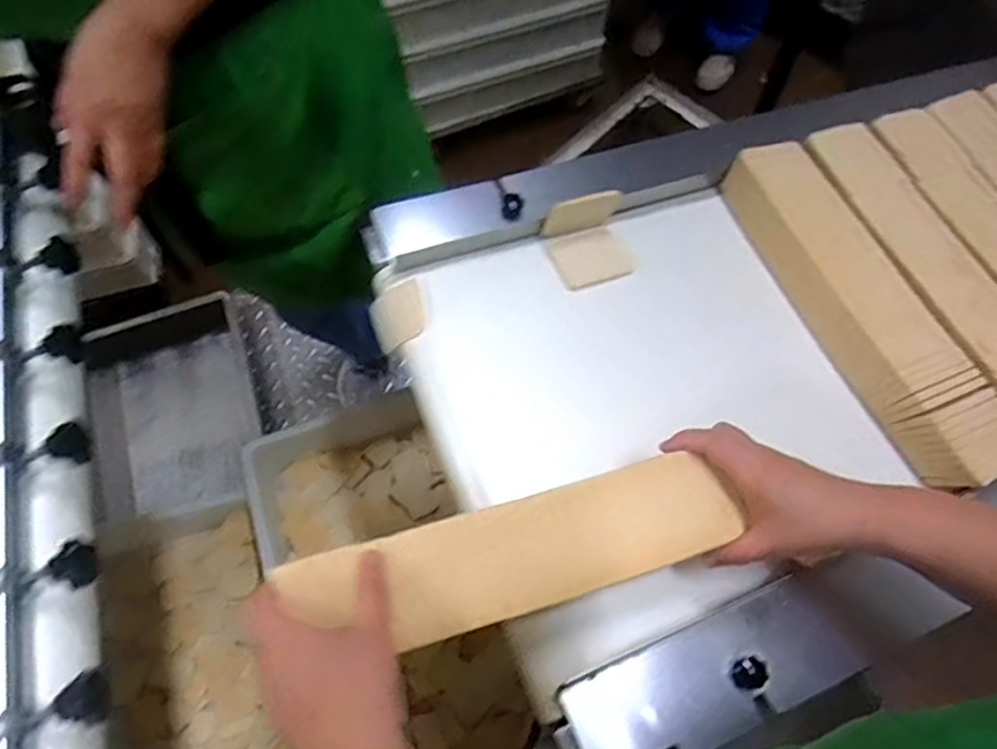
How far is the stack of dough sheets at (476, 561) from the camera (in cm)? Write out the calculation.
Edge pixels: (302, 619), (730, 497)
True size: about 31.3 cm
Size in the image = sqrt((730 - 302)^2 + (619 - 497)^2) = 445 px
Focal length: about 650 px
Depth = focal length * true size / size in the image = 650 * 31.3 / 445 = 45.7 cm
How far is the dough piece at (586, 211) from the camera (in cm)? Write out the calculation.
Edge pixels: (542, 224), (620, 203)
True size: about 8.2 cm
Size in the image = sqrt((620 - 542)^2 + (224 - 203)^2) = 81 px
Depth = focal length * true size / size in the image = 650 * 8.2 / 81 = 65.8 cm
